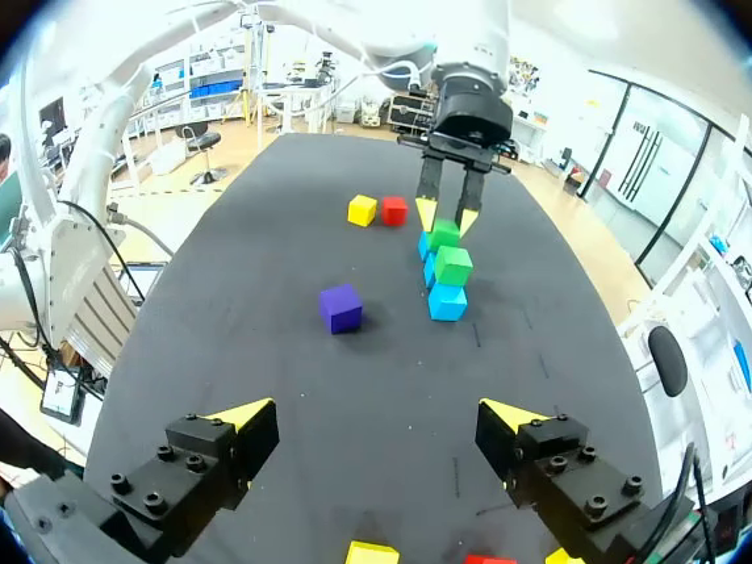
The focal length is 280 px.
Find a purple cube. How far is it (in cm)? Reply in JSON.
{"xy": [342, 305], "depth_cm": 24.6}
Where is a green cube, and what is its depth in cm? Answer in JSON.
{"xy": [452, 266], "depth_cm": 26.7}
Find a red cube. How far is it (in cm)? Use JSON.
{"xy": [395, 207], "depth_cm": 37.4}
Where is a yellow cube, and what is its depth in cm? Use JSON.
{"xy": [362, 207], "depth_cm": 35.9}
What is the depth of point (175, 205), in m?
1.57
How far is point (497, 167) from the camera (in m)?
0.28
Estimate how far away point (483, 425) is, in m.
0.09
